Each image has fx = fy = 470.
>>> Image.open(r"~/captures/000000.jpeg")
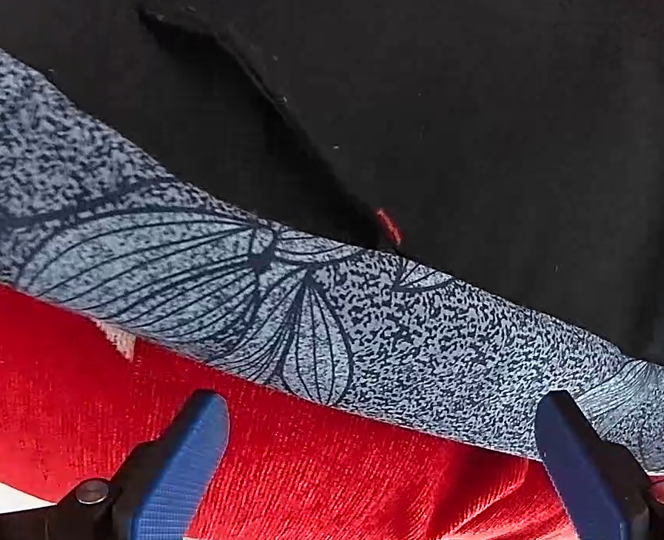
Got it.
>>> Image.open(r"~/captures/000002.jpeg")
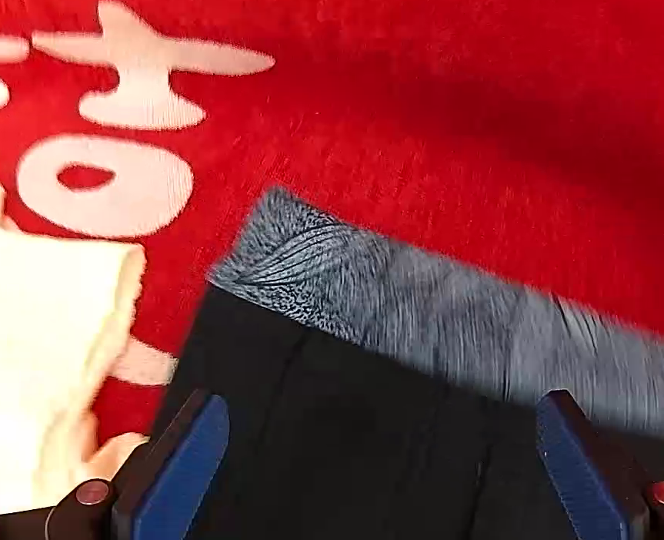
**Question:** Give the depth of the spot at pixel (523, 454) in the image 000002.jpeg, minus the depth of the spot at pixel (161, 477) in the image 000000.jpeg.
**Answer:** 8.6 centimeters

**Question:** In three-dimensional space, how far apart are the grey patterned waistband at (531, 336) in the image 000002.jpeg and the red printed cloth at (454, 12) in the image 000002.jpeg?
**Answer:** 13.9 centimeters

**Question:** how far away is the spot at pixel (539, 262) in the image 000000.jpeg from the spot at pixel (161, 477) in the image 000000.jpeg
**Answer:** 11.0 centimeters

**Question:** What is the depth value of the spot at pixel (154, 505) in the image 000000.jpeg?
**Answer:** 6.6 centimeters

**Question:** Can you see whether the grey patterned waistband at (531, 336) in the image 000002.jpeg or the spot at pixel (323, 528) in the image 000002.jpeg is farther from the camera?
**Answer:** The grey patterned waistband at (531, 336) in the image 000002.jpeg

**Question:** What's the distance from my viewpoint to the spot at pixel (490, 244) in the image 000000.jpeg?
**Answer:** 12.3 centimeters

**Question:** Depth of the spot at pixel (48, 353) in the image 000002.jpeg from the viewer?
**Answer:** 20.1 centimeters

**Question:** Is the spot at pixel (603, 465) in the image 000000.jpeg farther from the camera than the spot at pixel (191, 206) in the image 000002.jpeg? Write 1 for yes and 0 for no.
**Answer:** 0

